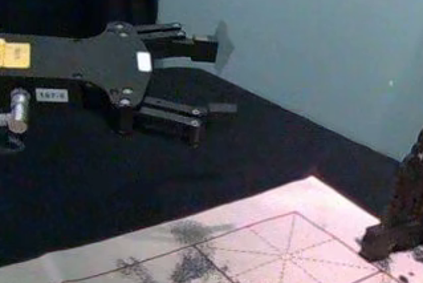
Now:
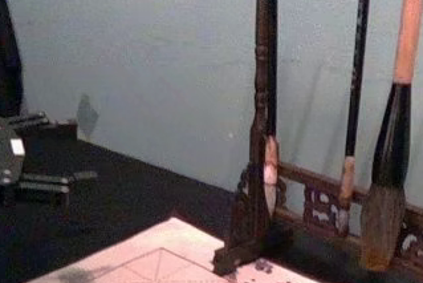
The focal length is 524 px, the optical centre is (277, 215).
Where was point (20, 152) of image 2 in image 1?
[147, 68]
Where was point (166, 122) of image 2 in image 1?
[312, 61]
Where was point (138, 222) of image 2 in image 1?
[269, 175]
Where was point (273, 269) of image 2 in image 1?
out of view
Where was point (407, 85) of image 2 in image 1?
out of view
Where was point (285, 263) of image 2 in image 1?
out of view
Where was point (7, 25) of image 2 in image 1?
out of view
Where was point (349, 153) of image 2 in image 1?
out of view
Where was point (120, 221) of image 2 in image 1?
[248, 171]
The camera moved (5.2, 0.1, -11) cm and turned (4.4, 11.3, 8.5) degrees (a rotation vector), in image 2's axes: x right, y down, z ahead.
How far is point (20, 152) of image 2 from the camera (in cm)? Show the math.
Same point in image 1: (147, 68)
Lens distortion: small
Without the rotation = (147, 68) rotated by (-4.4, -11.3, -8.5) degrees = (15, 131)
Disparity in y = 131 - 152 = -21 px
Pixels from centre = 131 - 215 = -84 px
Depth = (focal length · move down - pixels from centre · move ahead) / disparity = (524 · 0.1 - (-84) · (-11)) / (-21) = (52.4 - 924) / (-21) = -871.6 / (-21) = 41.5 cm
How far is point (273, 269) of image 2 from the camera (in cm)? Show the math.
Same point in image 1: out of view, so can't triangulate
Estimated depth ≈ 50.9 cm
